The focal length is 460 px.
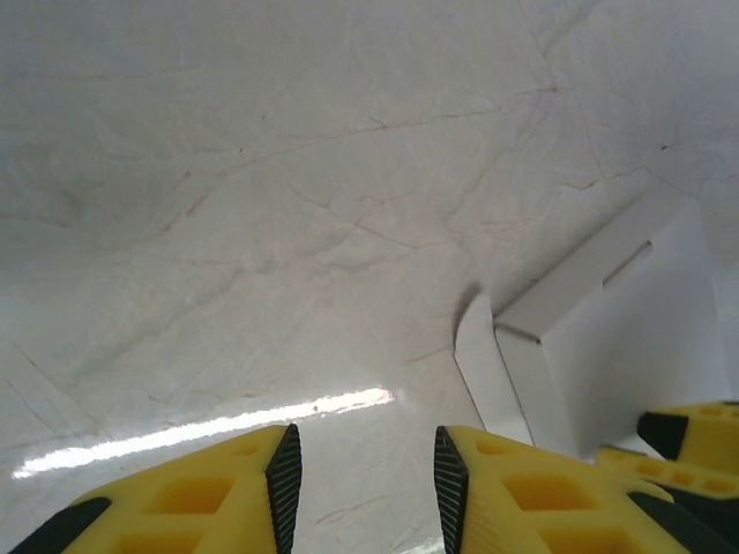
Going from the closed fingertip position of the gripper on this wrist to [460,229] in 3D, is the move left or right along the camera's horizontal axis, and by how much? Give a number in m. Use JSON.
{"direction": "right", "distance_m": 0.042}

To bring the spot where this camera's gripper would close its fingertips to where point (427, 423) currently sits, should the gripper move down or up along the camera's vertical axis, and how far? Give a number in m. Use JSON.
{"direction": "down", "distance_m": 0.031}

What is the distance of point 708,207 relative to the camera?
29.0 cm

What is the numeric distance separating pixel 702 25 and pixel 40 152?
1.100 feet

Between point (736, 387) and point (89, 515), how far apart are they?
1.399 feet

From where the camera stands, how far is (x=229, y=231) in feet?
0.512

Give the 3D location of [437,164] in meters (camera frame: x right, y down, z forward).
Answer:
(0.031, -0.048, 0.190)

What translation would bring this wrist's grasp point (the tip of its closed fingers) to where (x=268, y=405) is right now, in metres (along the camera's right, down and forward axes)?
(-0.037, 0.013, 0.079)

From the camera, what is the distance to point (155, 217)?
145 millimetres

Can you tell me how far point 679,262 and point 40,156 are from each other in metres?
0.280

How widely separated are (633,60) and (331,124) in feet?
0.588

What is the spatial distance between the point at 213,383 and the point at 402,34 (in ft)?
0.491

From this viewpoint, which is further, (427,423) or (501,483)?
(427,423)

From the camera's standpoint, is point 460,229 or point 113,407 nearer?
point 113,407

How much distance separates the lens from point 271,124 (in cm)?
15.7

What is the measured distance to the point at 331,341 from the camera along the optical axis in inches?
7.10

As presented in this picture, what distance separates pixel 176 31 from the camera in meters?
0.140

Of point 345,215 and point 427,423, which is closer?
point 345,215

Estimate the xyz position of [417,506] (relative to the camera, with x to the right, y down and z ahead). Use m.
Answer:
(0.026, 0.108, 0.214)

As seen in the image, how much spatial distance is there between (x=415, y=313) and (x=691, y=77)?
0.224 meters

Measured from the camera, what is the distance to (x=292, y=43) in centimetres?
15.6

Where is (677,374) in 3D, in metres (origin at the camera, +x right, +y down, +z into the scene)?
(0.177, 0.054, 0.252)

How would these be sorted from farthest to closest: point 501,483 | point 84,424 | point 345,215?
point 345,215, point 84,424, point 501,483

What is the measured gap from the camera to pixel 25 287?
0.132m

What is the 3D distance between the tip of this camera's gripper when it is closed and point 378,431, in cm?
10.9

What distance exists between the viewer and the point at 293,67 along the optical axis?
158 millimetres

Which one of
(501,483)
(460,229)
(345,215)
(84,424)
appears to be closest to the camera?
(501,483)
